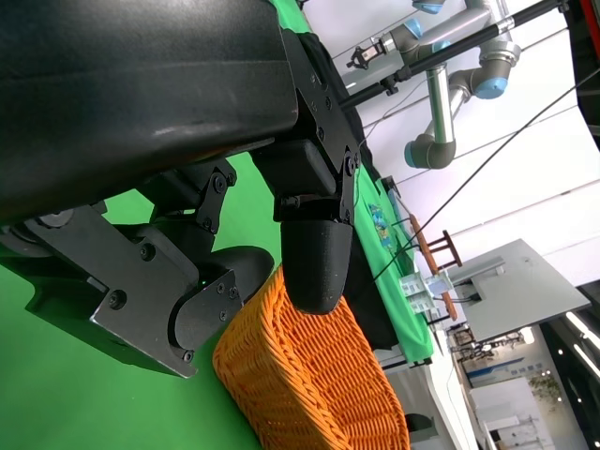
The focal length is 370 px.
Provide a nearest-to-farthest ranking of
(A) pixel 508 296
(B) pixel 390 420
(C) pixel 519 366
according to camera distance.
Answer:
(B) pixel 390 420
(A) pixel 508 296
(C) pixel 519 366

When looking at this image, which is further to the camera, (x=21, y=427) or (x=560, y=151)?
(x=560, y=151)

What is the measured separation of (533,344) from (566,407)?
3.173ft

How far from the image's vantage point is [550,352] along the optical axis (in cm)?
475.3

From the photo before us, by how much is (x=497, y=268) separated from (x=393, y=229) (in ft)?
1.618

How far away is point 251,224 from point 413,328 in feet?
1.942

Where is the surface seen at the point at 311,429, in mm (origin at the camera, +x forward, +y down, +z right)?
(280, 157, 4)

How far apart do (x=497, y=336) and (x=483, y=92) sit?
917 mm

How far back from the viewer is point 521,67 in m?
1.602

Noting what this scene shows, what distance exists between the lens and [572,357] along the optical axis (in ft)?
15.428

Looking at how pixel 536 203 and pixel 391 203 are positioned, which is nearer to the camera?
pixel 391 203

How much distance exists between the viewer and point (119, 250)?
3.20 inches

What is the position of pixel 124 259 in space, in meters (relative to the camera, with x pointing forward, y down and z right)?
(0.083, 0.008, -0.041)

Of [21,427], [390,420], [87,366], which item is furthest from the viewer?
[390,420]

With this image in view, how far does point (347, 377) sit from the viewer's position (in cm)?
45.8

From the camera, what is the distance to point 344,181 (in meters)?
0.123

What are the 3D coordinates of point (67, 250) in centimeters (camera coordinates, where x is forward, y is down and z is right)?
(7.1, 0.5, -4.6)

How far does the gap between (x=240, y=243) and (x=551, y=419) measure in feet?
19.980

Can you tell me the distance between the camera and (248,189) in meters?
0.535

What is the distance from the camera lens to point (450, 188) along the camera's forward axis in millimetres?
1904

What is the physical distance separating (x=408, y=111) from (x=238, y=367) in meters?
1.667

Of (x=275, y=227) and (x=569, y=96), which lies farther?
(x=569, y=96)

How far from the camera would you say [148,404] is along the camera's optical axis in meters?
0.251
